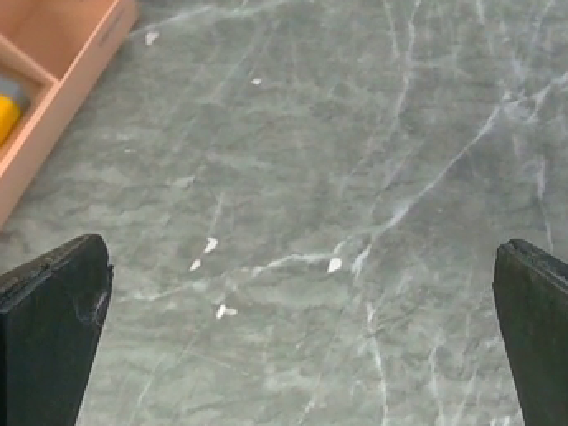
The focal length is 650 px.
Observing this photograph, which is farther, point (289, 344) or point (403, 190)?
point (403, 190)

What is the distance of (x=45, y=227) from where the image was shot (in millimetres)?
398

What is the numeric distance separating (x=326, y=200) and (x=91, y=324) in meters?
0.291

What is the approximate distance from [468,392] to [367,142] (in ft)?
0.561

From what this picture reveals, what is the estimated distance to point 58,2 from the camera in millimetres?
433

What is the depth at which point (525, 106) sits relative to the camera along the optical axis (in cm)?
45.5

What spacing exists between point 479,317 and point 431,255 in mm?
50

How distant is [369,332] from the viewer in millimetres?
402

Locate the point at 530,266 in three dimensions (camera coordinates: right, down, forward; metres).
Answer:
(0.049, 0.011, 0.127)

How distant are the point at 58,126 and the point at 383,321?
0.233 metres

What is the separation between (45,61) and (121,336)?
0.596 ft

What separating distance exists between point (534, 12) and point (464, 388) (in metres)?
0.284

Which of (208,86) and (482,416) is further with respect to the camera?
(208,86)

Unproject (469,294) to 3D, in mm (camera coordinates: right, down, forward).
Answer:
(120, 52, 415)

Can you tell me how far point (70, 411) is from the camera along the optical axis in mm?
129

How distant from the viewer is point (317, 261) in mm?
410

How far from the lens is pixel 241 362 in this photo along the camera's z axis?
0.390 meters

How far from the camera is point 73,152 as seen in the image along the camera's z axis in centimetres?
41.1

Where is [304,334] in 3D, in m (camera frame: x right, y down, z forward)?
(0.013, 0.073, 0.398)

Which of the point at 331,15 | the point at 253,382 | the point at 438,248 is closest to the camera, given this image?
the point at 253,382

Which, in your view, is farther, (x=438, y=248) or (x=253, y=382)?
(x=438, y=248)

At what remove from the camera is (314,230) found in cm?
41.5

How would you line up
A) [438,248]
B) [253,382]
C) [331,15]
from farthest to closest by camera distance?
[331,15] > [438,248] > [253,382]
